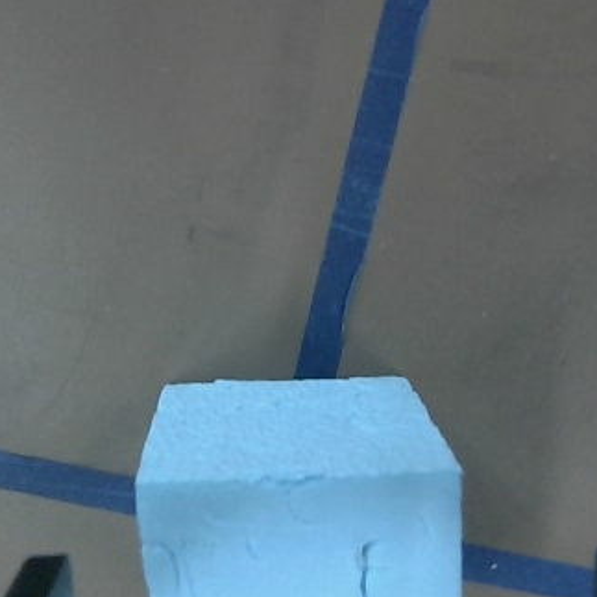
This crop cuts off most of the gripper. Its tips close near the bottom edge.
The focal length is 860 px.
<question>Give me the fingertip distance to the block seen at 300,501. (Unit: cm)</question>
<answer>1.9cm</answer>
